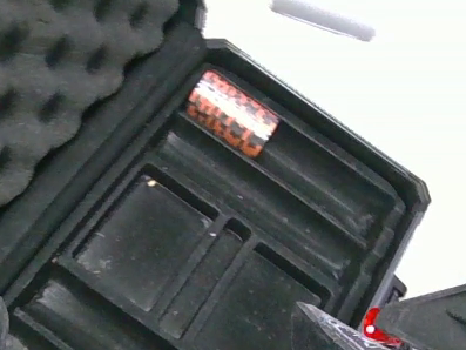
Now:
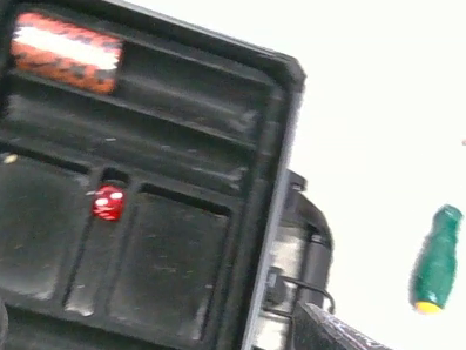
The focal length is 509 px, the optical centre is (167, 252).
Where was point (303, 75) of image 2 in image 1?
[428, 199]
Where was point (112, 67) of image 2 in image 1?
[265, 137]
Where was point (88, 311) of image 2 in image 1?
[177, 336]
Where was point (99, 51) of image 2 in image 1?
[259, 120]
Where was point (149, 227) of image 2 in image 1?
[250, 282]
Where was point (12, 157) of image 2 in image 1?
[152, 182]
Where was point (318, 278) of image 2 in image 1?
out of view
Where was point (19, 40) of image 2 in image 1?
[197, 90]
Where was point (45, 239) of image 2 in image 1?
[158, 260]
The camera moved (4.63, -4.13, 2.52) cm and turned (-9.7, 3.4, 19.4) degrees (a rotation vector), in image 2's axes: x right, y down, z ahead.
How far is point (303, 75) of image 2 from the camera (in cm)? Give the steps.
Same point in image 1: (428, 199)
Lens distortion: small
Corrected for the turn = (428, 199) rotated by (9.7, -3.4, -19.4) degrees = (355, 32)
Shift in x = 355 - 303 = 52 px
Pixels from centre = 355 - 167 = 188 px
Depth = (focal length * move right - pixels from centre * move ahead) / shift = (509 * 4.63 - 188 * 2.52) / 52 = (2356.67 - 473.76) / 52 = 1882.91 / 52 = 36.2 cm
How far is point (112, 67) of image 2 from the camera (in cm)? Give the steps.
Same point in image 1: (265, 137)
Lens distortion: small
Corrected for the turn = (265, 137) rotated by (9.7, -3.4, -19.4) degrees = (179, 22)
Shift in x = 179 - 112 = 67 px
Pixels from centre = 179 - 167 = 12 px
Depth = (focal length * move right - pixels from centre * move ahead) / shift = (509 * 4.63 - 12 * 2.52) / 67 = (2356.67 - 30.24) / 67 = 2326.43 / 67 = 34.7 cm
